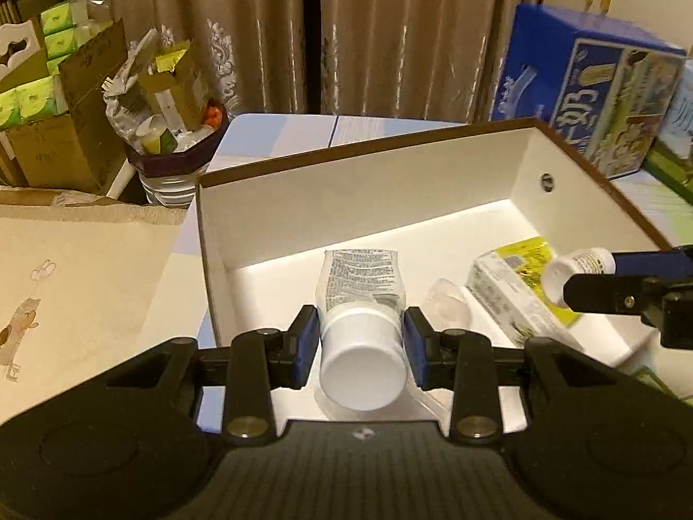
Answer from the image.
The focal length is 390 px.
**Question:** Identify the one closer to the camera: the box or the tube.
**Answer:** the tube

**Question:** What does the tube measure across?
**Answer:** 2.8cm

